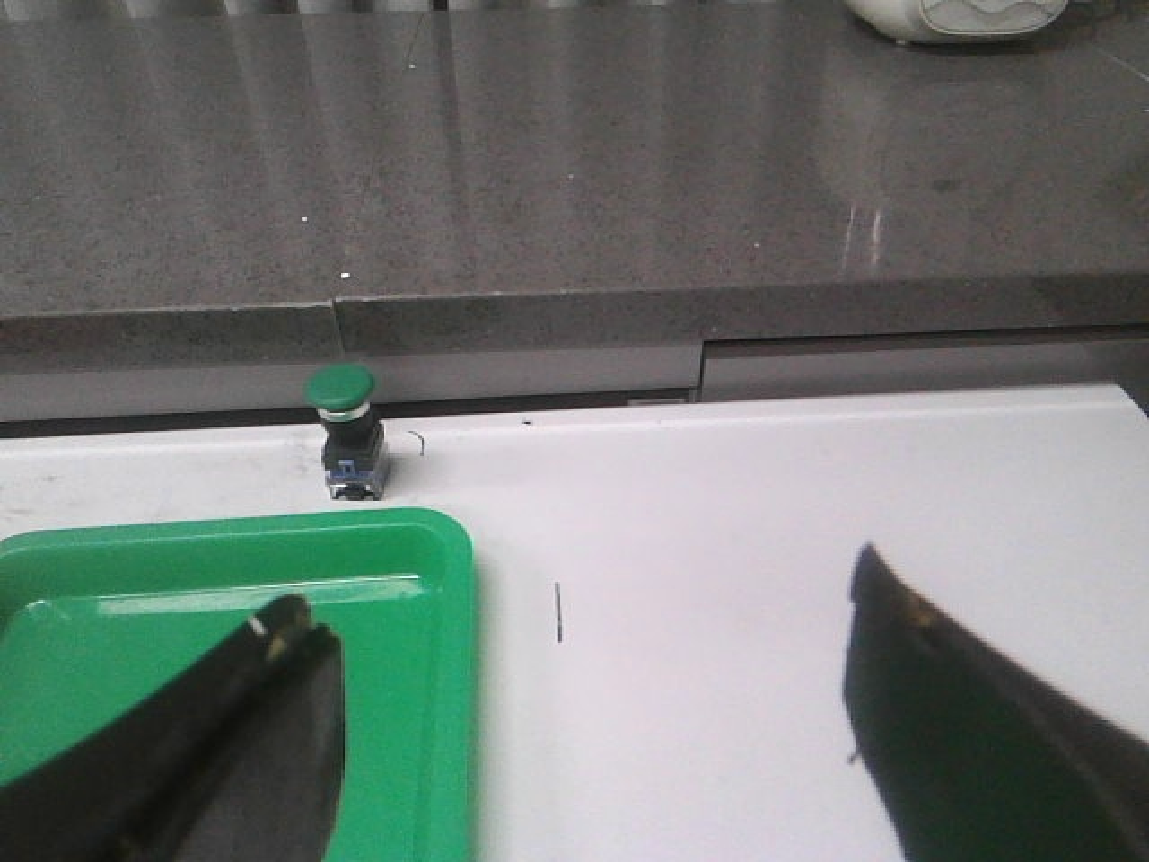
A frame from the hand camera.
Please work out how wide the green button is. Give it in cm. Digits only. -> 3.7
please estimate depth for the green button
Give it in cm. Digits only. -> 49.2
